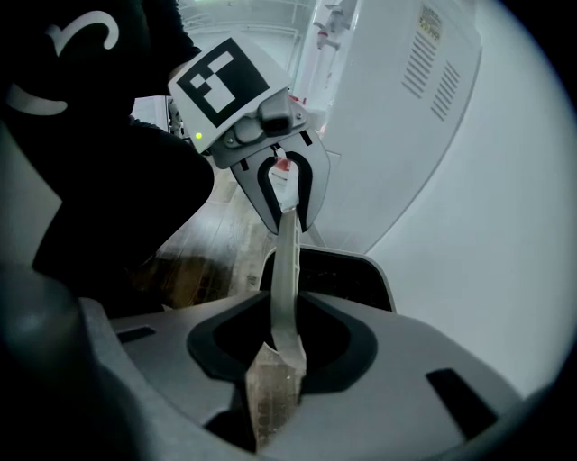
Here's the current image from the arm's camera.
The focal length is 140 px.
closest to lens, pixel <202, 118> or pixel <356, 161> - Pixel <202, 118>.
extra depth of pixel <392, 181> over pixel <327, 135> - 5.3 centimeters.
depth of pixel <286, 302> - 10.3 centimeters.
